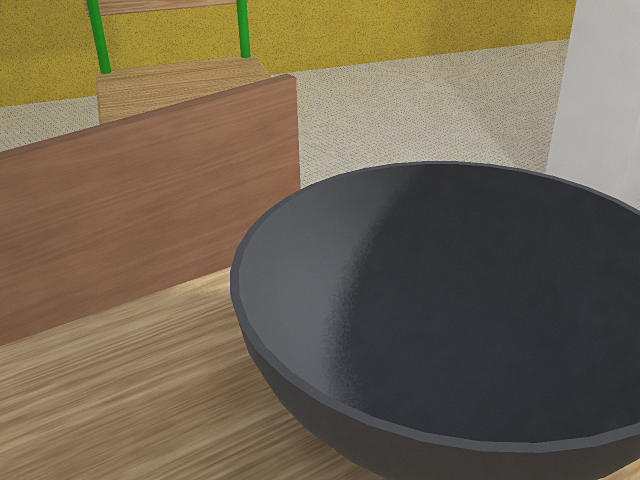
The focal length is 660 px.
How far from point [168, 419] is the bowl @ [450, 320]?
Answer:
12.4 cm.
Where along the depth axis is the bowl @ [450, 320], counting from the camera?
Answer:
28.6 cm.
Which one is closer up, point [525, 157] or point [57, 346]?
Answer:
Point [57, 346].
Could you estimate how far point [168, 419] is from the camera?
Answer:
24.8 cm.
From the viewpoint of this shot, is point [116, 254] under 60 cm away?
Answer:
No.
